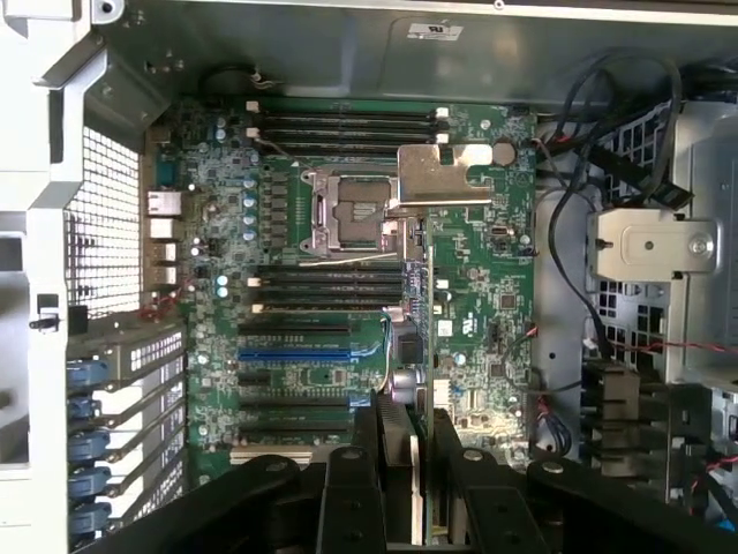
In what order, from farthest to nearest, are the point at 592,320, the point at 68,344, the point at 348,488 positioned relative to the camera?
the point at 592,320 > the point at 68,344 > the point at 348,488

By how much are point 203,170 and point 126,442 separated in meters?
0.206

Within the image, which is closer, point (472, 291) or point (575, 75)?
point (575, 75)

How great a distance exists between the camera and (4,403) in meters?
0.372

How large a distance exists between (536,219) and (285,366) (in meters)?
0.242

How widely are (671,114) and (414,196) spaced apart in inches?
9.65

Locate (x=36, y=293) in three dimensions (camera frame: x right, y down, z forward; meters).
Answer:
(-0.158, 0.006, 0.213)

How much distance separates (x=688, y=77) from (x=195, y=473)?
0.466 meters

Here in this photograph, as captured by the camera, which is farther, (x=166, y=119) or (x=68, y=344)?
(x=166, y=119)

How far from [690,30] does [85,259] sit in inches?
13.86

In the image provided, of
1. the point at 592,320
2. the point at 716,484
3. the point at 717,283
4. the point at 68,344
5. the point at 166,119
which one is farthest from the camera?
the point at 592,320

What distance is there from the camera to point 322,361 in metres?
0.370

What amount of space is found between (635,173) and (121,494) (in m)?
0.401

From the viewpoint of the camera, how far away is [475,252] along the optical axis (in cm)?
37.5

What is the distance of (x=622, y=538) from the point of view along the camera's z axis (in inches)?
3.46

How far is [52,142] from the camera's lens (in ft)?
0.740

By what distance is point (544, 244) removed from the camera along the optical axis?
387 millimetres

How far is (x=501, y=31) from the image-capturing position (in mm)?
256

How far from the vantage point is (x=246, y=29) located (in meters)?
0.258

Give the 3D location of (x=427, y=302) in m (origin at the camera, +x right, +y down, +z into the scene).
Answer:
(0.019, 0.007, 0.149)

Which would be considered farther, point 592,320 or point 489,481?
point 592,320

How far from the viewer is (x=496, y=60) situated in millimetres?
295

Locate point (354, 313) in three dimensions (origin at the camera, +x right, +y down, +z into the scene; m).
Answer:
(-0.012, 0.025, 0.370)
